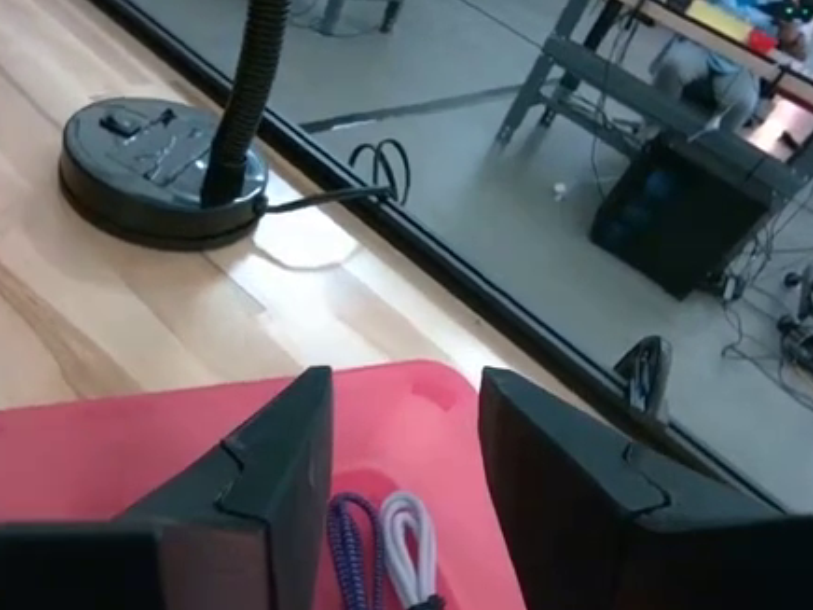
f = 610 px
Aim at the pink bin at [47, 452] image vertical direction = down
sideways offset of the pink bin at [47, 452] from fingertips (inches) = left: 4.4
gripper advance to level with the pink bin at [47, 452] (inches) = 2.7
